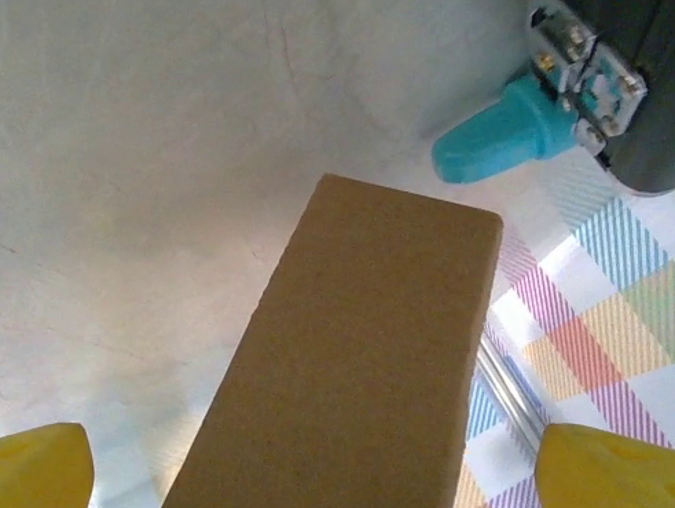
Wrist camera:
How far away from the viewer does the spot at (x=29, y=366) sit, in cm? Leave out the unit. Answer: 21.5
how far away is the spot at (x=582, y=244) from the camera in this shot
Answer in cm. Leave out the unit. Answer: 61.3
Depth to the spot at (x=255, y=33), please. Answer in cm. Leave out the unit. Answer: 11.9
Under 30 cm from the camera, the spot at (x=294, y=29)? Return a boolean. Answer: true
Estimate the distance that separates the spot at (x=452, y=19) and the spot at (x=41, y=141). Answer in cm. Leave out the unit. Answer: 11.3
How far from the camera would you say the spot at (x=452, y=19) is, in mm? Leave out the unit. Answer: 153
